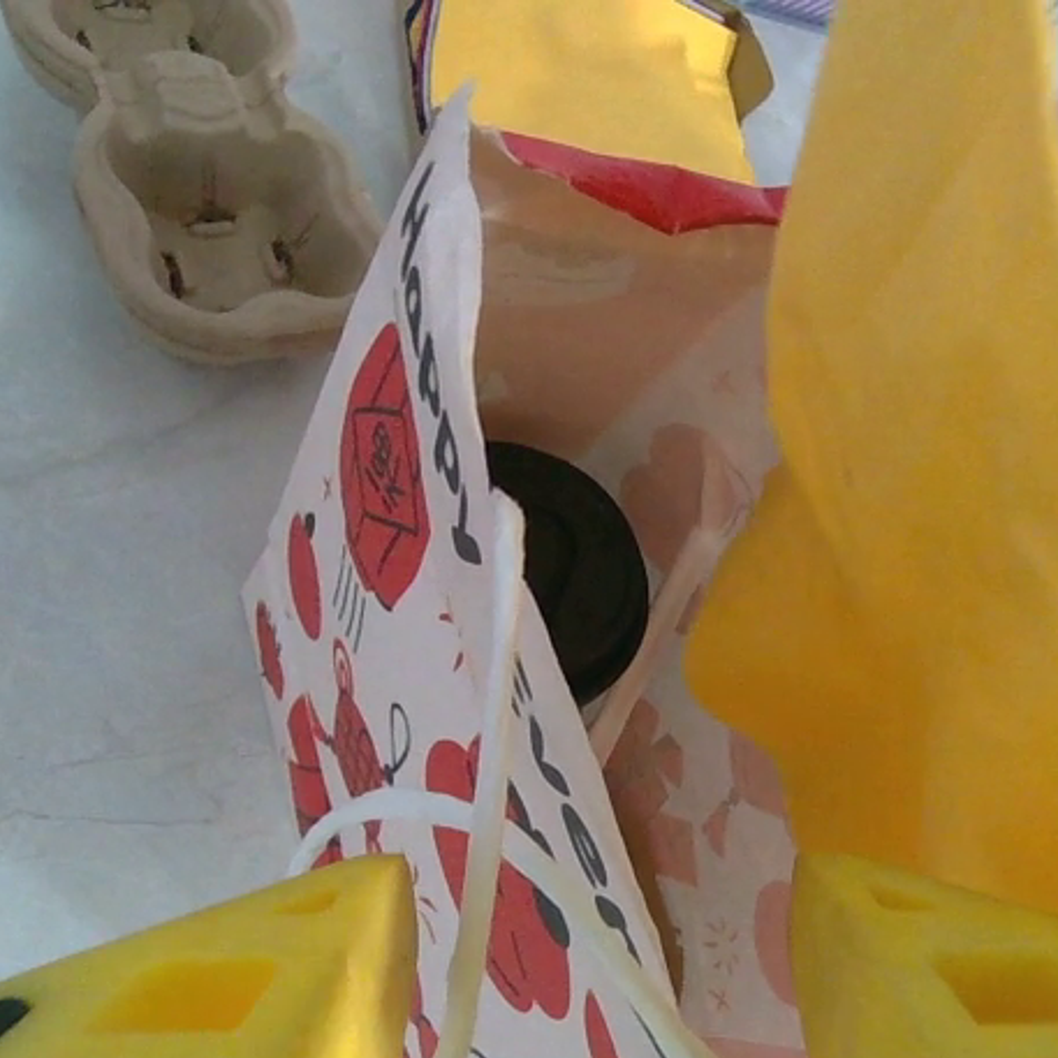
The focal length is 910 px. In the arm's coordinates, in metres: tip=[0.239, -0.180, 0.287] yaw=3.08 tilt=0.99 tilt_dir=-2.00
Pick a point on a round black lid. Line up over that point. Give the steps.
Round black lid: at (561, 568)
Going straight down, the gripper lands at: (208, 961)
Offset right in the picture ≈ 0.063 m
Offset up in the picture ≈ 0.105 m
Picture right, in the arm's axes = (cos(yaw), sin(yaw)) = (cos(3.08), sin(3.08)) = (-0.998, 0.062)
Picture up, in the arm's axes = (-sin(yaw), cos(yaw)) = (-0.062, -0.998)
Move = offset right × picture right + offset up × picture up = 0.063 × (-0.998, 0.062) + 0.105 × (-0.062, -0.998) = (-0.069, -0.101) m
Target = tip + move = (0.239, -0.180) + (-0.069, -0.101) = (0.170, -0.281) m
Length of the move = √((-0.069)² + (-0.101)²) = 0.122 m
Lined up before moving (within 0.02 m)? 0.122 ≥ 0.02, so no
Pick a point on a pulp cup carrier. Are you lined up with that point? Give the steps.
Pulp cup carrier: at (190, 197)
Going straight down, the gripper lands at: (208, 961)
Offset right in the picture ≈ -0.059 m
Offset up in the picture ≈ 0.281 m
Picture right, in the arm's axes = (cos(yaw), sin(yaw)) = (cos(3.08), sin(3.08)) = (-0.998, 0.062)
Picture up, in the arm's axes = (-sin(yaw), cos(yaw)) = (-0.062, -0.998)
Move = offset right × picture right + offset up × picture up = -0.059 × (-0.998, 0.062) + 0.281 × (-0.062, -0.998) = (0.041, -0.284) m
Target = tip + move = (0.239, -0.180) + (0.041, -0.284) = (0.280, -0.464) m
Length of the move = √(0.041² + (-0.284)²) = 0.287 m
Lined up (within 0.02 m)? 0.287 ≥ 0.02, so no
